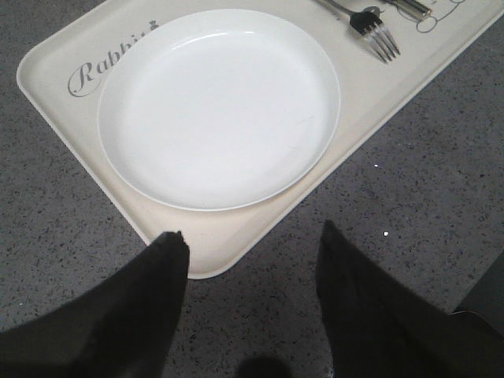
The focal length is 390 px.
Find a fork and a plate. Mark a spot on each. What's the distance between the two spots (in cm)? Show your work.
Fork: at (366, 21), depth ≈ 31.9 cm
Plate: at (219, 106), depth ≈ 31.1 cm
Difference across the image ≈ 13.9 cm
Depth difference = 31.9 - 31.1 = 0.8 cm
Straight-line distance = sqrt(difference across the image^2 + depth difference^2) = sqrt(13.9^2 + 0.8^2) = 13.9 cm
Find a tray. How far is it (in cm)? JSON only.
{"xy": [61, 74], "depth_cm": 34.4}
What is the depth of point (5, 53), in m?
0.365
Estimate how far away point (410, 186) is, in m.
0.271
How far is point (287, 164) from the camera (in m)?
0.282
